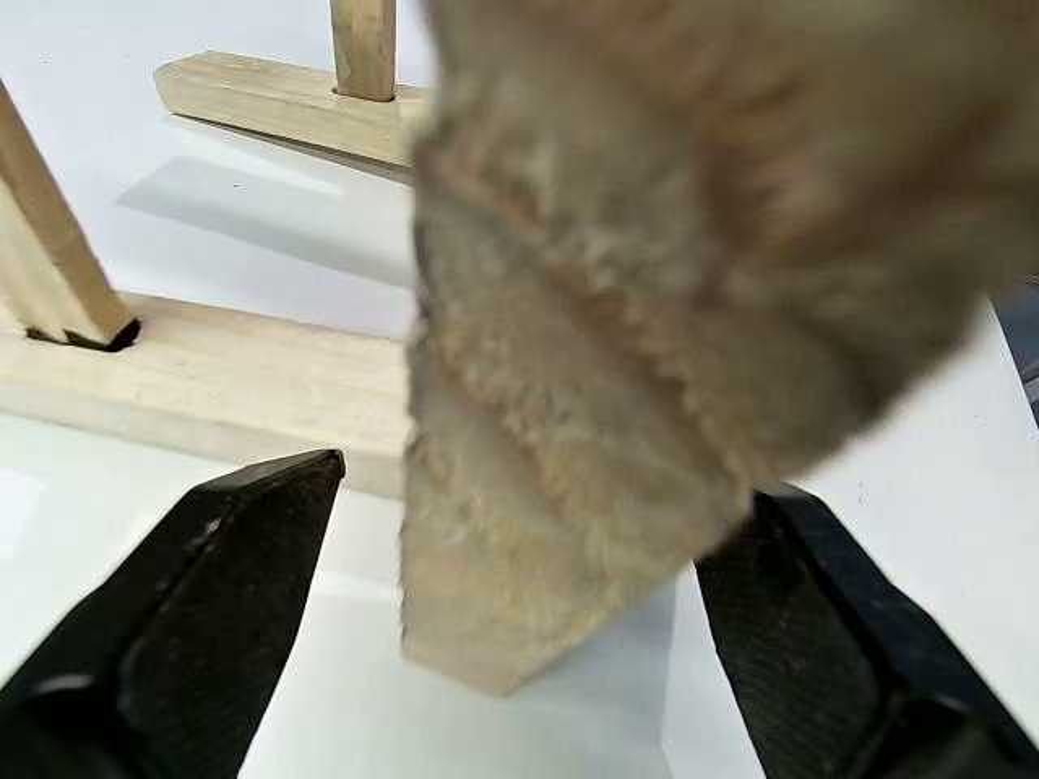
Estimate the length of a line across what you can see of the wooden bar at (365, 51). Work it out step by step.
Real size ≈ 2.8 cm
Endpoints: (335, 51), (395, 51)
Apparent size = 395 − 335 = 60 px
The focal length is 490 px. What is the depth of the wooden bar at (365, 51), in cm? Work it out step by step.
Distance from the camera = focal length × real size ÷ apparent size = 490 × 2.8 ÷ 60 = 22.9 cm
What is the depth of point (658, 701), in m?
0.12
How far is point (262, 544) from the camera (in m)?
0.07
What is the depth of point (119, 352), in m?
0.14
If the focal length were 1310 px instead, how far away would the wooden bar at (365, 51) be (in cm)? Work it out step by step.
Distance from the camera = focal length × real size ÷ apparent size = 1310 × 2.8 ÷ 60 = 61.1 cm
